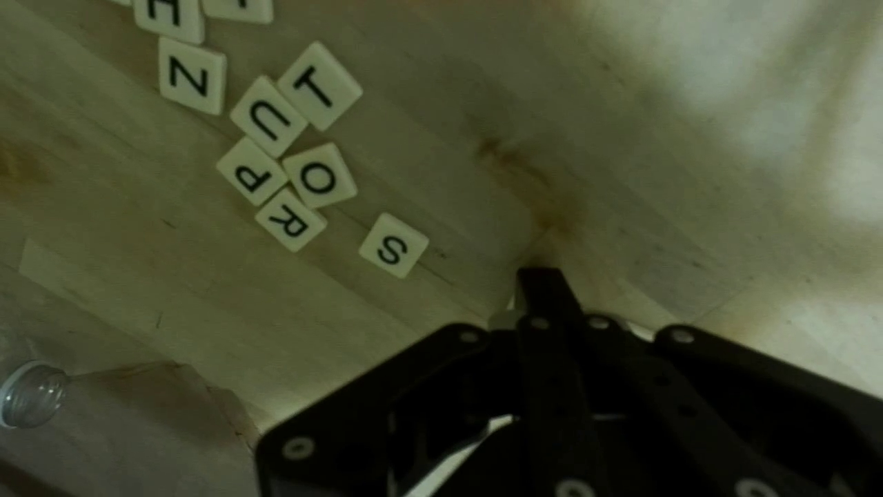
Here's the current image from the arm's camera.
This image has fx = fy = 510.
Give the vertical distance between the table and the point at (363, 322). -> The point at (363, 322) is 0 mm above the table.
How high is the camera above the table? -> The camera is 144 mm above the table.
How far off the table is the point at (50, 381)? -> Relative to the table, the height of the point at (50, 381) is 17 mm.
